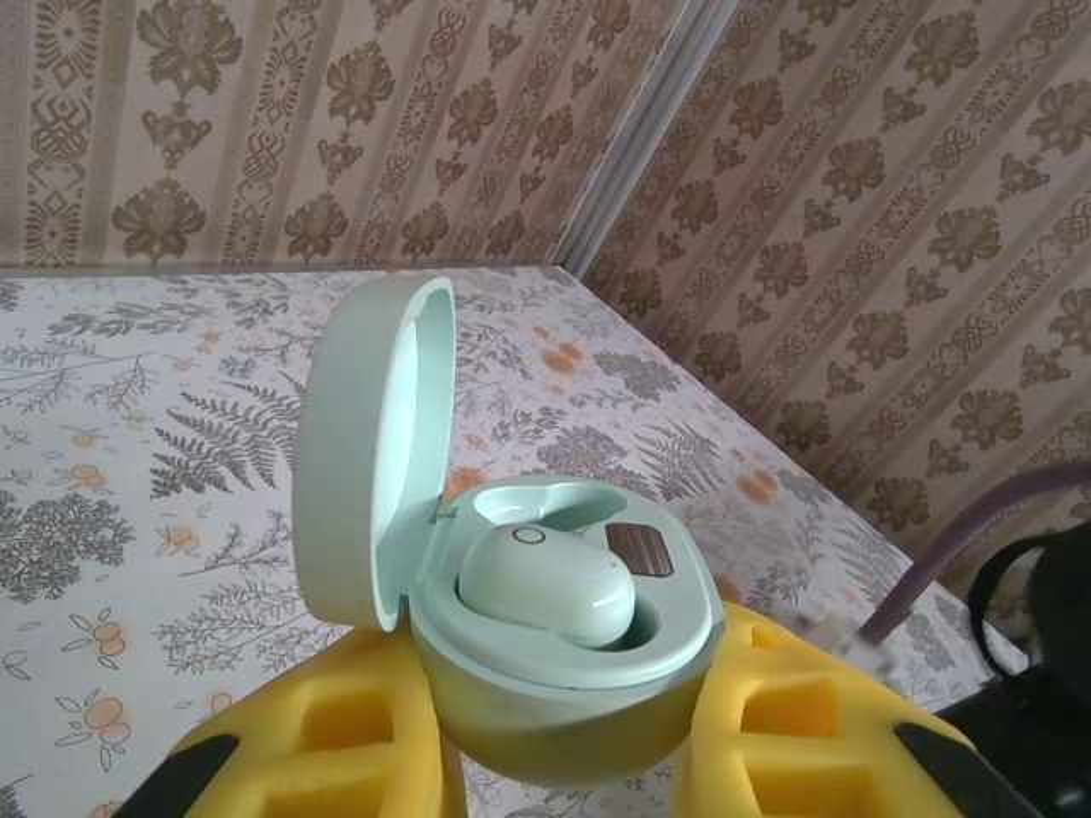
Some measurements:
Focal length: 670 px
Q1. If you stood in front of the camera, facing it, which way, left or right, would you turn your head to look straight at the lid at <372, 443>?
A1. Right.

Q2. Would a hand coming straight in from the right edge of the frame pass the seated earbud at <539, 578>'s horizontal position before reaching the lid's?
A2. Yes.

